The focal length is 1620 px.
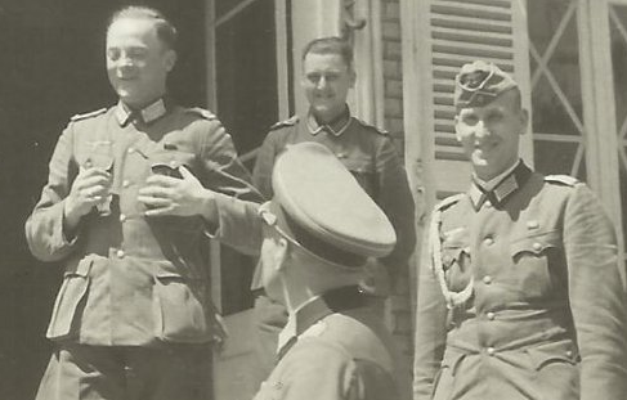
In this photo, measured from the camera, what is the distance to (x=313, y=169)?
321 cm

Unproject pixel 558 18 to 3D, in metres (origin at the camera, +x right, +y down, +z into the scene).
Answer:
(1.08, -0.80, 7.17)

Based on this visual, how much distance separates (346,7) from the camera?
252 inches

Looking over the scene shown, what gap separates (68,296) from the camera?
469 cm

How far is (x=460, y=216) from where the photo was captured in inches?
168

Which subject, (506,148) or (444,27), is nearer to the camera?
(506,148)

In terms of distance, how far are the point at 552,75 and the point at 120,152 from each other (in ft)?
9.21

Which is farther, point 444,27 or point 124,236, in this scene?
point 444,27

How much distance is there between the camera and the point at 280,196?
10.2 ft

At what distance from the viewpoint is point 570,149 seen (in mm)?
7061

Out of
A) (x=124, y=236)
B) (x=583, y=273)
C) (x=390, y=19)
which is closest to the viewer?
(x=583, y=273)

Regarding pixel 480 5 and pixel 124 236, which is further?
pixel 480 5

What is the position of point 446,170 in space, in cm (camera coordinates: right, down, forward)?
(53, -12, 645)

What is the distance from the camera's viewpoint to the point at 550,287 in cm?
405

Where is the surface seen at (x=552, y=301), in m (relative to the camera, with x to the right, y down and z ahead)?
(0.60, 0.25, 4.06)

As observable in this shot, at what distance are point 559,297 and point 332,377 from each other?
1.34 metres

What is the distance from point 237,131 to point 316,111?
1.69m

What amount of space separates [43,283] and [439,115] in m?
2.90

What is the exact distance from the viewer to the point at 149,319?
4.63 meters

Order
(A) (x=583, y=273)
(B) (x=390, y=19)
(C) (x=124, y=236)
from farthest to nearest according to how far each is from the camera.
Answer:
1. (B) (x=390, y=19)
2. (C) (x=124, y=236)
3. (A) (x=583, y=273)

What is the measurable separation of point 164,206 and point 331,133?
0.85 metres

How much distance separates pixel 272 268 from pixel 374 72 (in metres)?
3.35

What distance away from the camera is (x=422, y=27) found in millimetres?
6540
